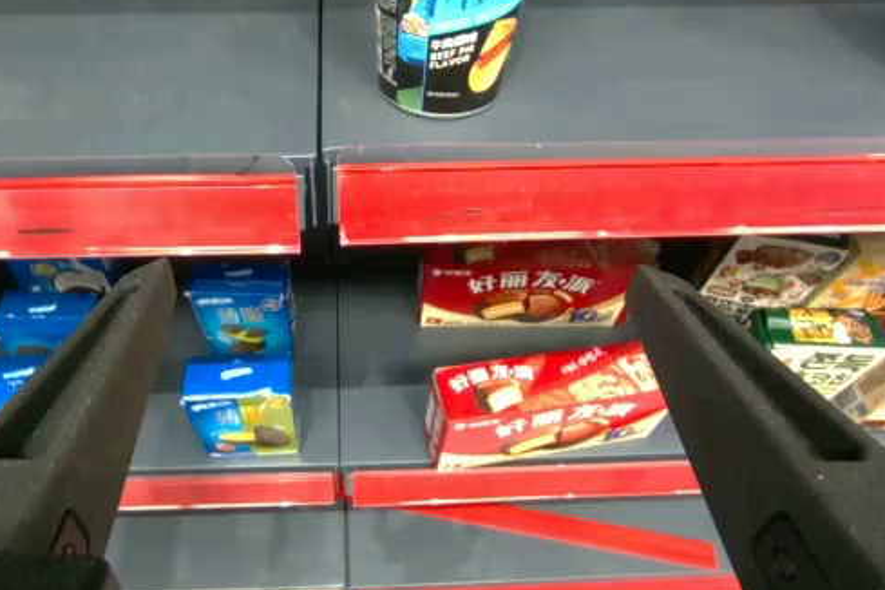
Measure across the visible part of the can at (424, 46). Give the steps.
Real size ≈ 6.6 cm
Opposite edges: (377, 46), (511, 46)
Size in the image = 511 − 377 = 134 px
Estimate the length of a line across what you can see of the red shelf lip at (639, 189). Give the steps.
Real size ≈ 4.0 cm
Opposite edges: (639, 159), (641, 235)
Size in the image = √((641 − 639)² + (235 − 159)²) = 76 px
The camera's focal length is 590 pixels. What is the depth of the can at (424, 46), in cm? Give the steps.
Distance from the camera = focal length × real size / size in the image = 590 × 6.6 / 134 = 29.1 cm
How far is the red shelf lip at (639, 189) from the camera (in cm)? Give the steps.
Distance from the camera = focal length × real size / size in the image = 590 × 4.0 / 76 = 31.1 cm
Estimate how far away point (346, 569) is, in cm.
83.3
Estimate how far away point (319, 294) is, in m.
0.72
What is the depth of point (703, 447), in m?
0.10
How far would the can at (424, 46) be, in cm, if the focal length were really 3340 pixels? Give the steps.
Distance from the camera = focal length × real size / size in the image = 3340 × 6.6 / 134 = 164.5 cm
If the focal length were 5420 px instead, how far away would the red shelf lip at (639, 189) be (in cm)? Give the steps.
Distance from the camera = focal length × real size / size in the image = 5420 × 4.0 / 76 = 285.3 cm
